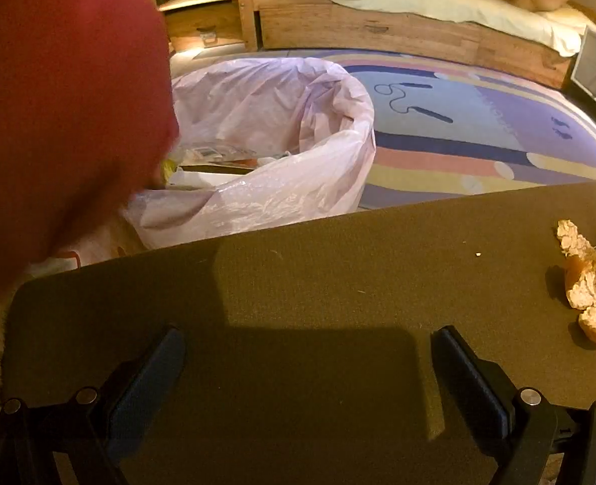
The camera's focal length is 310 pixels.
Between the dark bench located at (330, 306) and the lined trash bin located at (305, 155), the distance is 12.4 cm.
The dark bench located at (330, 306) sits 11.9 cm from the camera.
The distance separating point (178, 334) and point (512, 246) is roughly 15.8 cm.
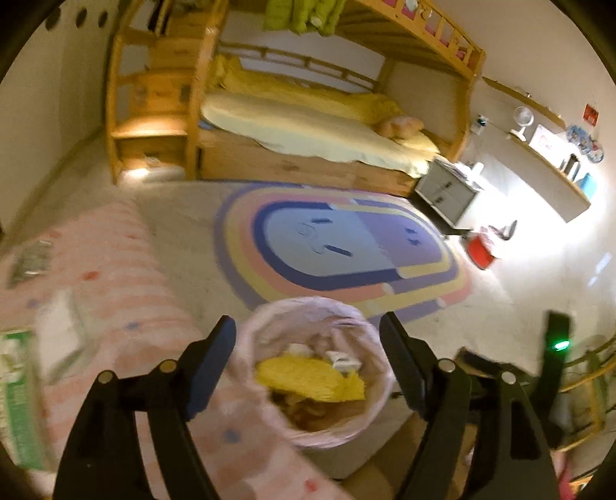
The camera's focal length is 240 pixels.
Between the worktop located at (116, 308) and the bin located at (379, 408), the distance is 39.4 cm.
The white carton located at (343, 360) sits 39.8 cm from the camera.
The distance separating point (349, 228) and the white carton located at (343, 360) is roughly 83.9 cm.
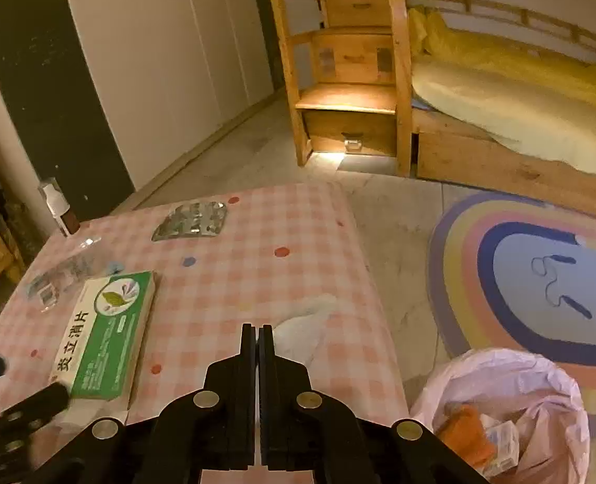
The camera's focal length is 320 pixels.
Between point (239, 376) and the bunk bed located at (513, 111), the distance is 121.7 cm.
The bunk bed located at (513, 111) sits 87.5 cm from the camera.
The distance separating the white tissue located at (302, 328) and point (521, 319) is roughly 73.1 cm.
